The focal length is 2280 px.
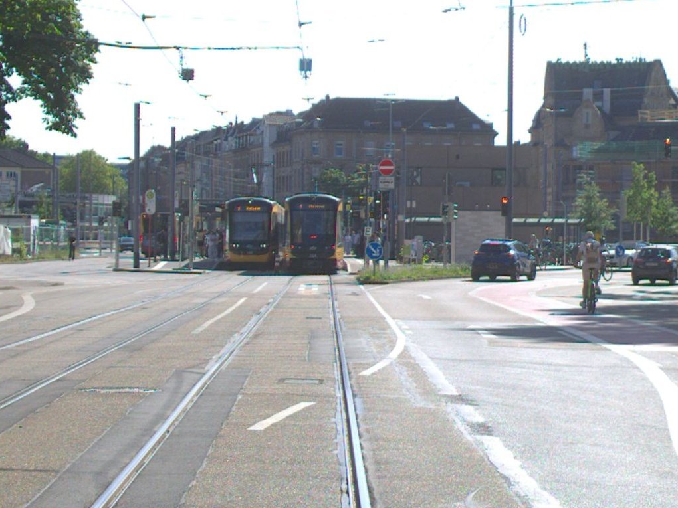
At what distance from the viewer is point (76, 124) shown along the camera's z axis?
219 feet

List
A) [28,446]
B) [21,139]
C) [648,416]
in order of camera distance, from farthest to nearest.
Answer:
[21,139] → [648,416] → [28,446]

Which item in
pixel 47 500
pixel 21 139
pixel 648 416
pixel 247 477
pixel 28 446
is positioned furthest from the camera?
pixel 21 139

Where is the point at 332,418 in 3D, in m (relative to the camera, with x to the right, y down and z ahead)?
(-0.06, 1.36, 19.00)

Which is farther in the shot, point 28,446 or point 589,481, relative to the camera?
point 28,446

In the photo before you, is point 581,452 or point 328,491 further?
point 581,452

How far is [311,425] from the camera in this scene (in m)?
18.3

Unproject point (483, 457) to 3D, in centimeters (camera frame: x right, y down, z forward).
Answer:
(101, 141, 1593)

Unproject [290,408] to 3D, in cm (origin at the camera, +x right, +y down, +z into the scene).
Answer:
(-43, 134, 1996)

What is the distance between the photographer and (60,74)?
7011 centimetres

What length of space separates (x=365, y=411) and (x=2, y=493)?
7.07m

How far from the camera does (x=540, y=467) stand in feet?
50.7

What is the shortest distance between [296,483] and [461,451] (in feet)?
7.95

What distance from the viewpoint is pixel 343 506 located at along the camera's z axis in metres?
13.0

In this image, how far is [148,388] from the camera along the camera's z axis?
22.4 m

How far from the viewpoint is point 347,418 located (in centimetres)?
1904

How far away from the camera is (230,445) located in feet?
54.3

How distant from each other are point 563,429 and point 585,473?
3.48 metres

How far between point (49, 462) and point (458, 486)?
9.59 feet

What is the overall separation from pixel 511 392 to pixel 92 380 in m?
4.32

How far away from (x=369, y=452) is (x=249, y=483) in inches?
102

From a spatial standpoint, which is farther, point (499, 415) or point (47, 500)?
point (499, 415)

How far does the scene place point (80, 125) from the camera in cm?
6670
